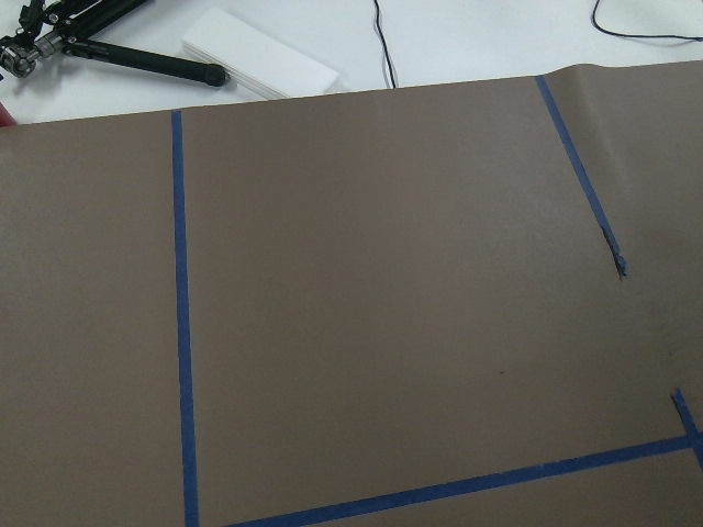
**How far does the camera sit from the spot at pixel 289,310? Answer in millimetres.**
446mm

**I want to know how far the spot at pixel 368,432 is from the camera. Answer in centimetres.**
40.6cm

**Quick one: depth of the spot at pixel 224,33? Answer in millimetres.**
682mm

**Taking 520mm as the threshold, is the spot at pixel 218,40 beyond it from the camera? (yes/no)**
Yes

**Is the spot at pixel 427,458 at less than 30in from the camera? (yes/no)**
Yes

